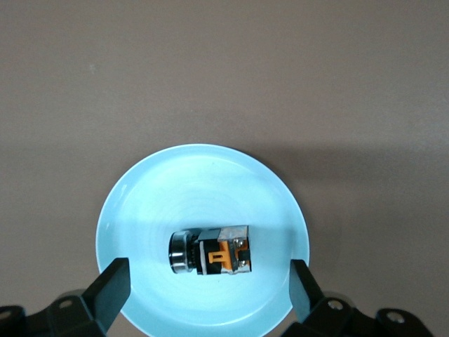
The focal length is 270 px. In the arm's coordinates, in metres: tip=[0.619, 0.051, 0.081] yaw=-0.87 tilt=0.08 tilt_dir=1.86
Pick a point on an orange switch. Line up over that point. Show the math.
Orange switch: pixel (211, 255)
Spot straight below the gripper: (218, 245)
Gap right in the image ≈ -0.006 m
Gap up in the image ≈ -0.008 m
Image right, in the arm's axes = (cos(yaw), sin(yaw)) = (cos(-0.87), sin(-0.87)) = (0.645, -0.764)
Image up, in the arm's axes = (-sin(yaw), cos(yaw)) = (0.764, 0.645)
Move = gap right × image right + gap up × image up = -0.006 × (0.645, -0.764) + (-0.008) × (0.764, 0.645) = (-0.010, -0.001) m
Goal = tip + move = (0.619, 0.051) + (-0.010, -0.001) = (0.609, 0.050) m
Length of the move = √((-0.010)² + (-0.001)²) = 0.010 m
Lined up already (within 0.02 m)? 0.010 < 0.02, so yes
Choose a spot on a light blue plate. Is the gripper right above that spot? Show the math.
Light blue plate: pixel (204, 182)
Spot straight below the gripper: (218, 245)
Gap right in the image ≈ -0.015 m
Gap up in the image ≈ 0.048 m
Image right, in the arm's axes = (cos(yaw), sin(yaw)) = (cos(-0.87), sin(-0.87)) = (0.645, -0.764)
Image up, in the arm's axes = (-sin(yaw), cos(yaw)) = (0.764, 0.645)
Move = gap right × image right + gap up × image up = -0.015 × (0.645, -0.764) + 0.048 × (0.764, 0.645) = (0.027, 0.042) m
Goal = tip + move = (0.619, 0.051) + (0.027, 0.042) = (0.646, 0.093) m
Length of the move = √(0.027² + 0.042²) = 0.050 m
Lined up (within 0.02 m)? 0.050 ≥ 0.02, so no
